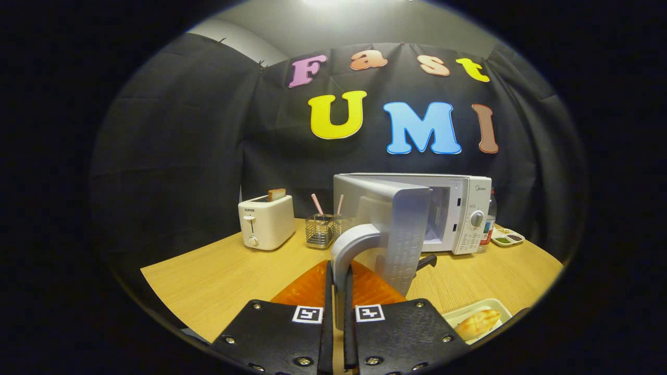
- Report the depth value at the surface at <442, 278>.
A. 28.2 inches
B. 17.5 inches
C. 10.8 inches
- C
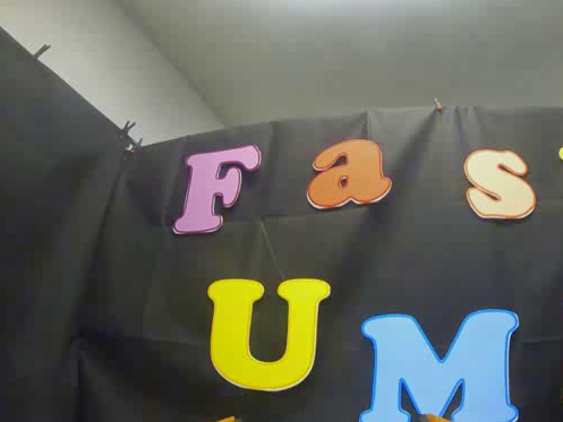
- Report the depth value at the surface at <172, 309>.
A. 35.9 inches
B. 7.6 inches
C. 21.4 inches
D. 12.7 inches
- A
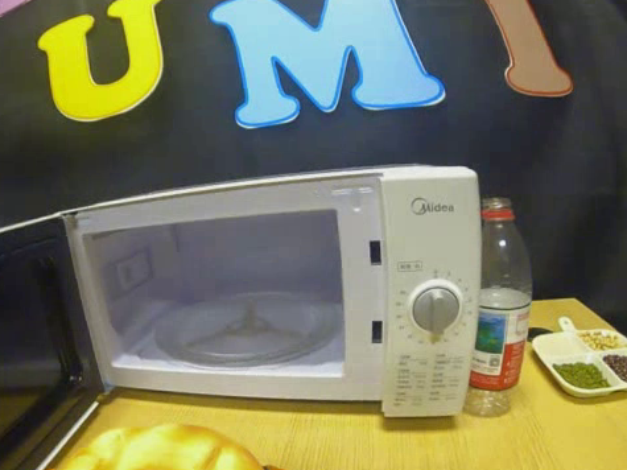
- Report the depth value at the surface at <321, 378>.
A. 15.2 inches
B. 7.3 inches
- A
